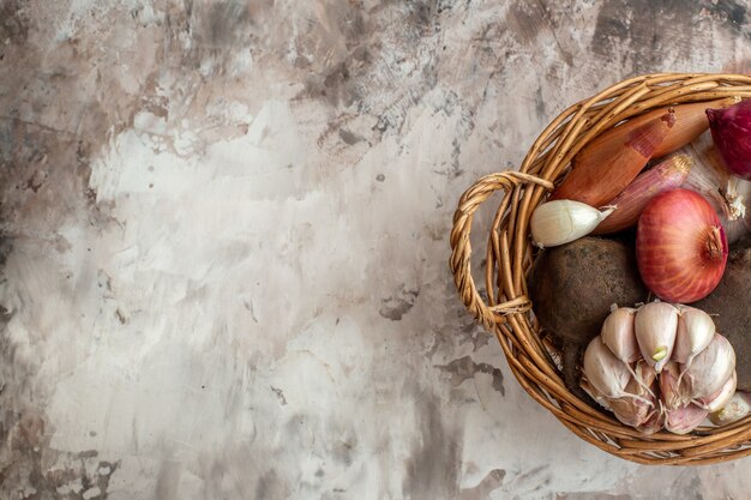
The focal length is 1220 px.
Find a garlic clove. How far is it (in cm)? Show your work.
Position in the image: (564, 222)
Opposite edges: (532, 229), (612, 211)
Apparent size = sqrt((612 - 532)^2 + (229 - 211)^2) = 82 px
Actual size: about 3.4 cm
Distance from the camera = focal length * actual size / apparent size = 1220 * 3.4 / 82 = 50.6 cm
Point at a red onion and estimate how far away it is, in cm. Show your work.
Position in the image: (680, 246)
Opposite edges: (676, 190), (685, 302)
Apparent size = sqrt((685 - 676)^2 + (302 - 190)^2) = 112 px
Actual size: about 4.5 cm
Distance from the camera = focal length * actual size / apparent size = 1220 * 4.5 / 112 = 49.0 cm
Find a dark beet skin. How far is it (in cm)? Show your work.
Position in the image: (583, 287)
Opposite edges: (535, 314), (635, 257)
Apparent size = sqrt((635 - 535)^2 + (314 - 257)^2) = 115 px
Actual size: about 4.7 cm
Distance from the camera = focal length * actual size / apparent size = 1220 * 4.7 / 115 = 49.9 cm
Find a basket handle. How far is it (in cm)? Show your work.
Position in the image: (466, 246)
Opposite edges: (464, 305), (494, 174)
Apparent size = sqrt((494 - 464)^2 + (305 - 174)^2) = 134 px
Actual size: about 5.5 cm
Distance from the camera = focal length * actual size / apparent size = 1220 * 5.5 / 134 = 50.1 cm
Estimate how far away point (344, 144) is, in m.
0.604
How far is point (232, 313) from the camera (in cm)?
59.7
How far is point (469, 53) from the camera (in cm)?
60.9
